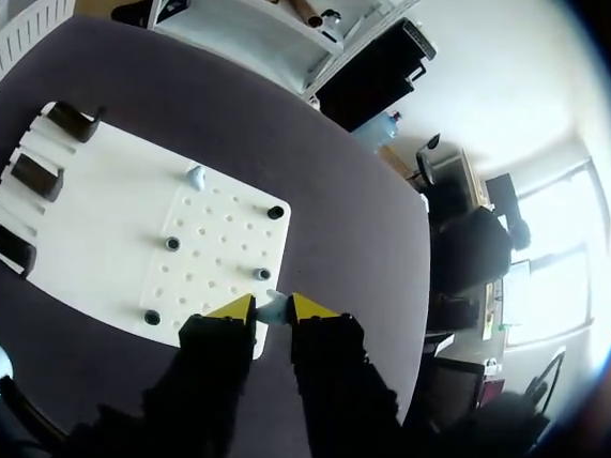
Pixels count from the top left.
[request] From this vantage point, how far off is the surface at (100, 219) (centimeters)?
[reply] about 12.0 centimeters
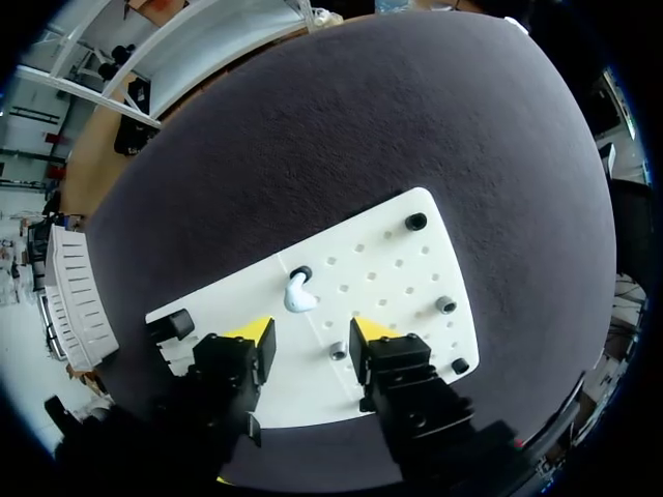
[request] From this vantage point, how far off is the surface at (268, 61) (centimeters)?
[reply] about 15.3 centimeters
